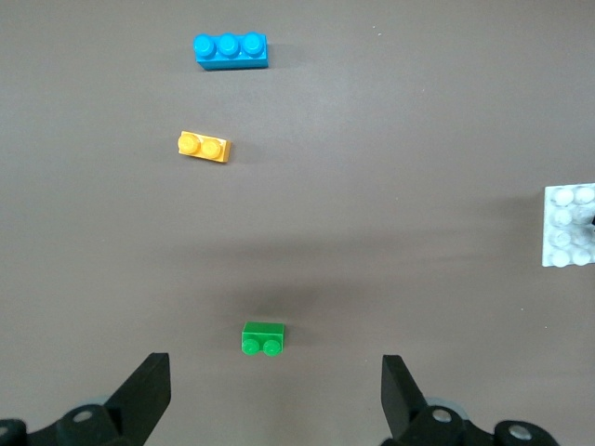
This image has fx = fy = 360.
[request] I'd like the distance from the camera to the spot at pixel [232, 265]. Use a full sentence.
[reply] The camera sees the spot at pixel [232, 265] at a depth of 567 mm.
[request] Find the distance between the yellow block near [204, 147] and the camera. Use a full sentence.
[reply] Seen from the camera, the yellow block near [204, 147] lies at a depth of 486 mm.
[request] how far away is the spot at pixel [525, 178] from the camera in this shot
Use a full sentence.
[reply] The z-distance from the camera to the spot at pixel [525, 178] is 547 mm.
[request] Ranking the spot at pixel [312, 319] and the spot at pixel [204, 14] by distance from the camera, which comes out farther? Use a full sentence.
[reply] Of the spot at pixel [312, 319] and the spot at pixel [204, 14], the more remote from the camera is the spot at pixel [312, 319].
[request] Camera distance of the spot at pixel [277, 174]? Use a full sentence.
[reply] In this image, the depth of the spot at pixel [277, 174] is roughly 542 mm.
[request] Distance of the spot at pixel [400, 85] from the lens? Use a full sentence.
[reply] In camera coordinates, the spot at pixel [400, 85] has a depth of 520 mm.
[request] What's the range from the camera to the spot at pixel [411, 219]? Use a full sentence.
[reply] The range from the camera to the spot at pixel [411, 219] is 556 mm.
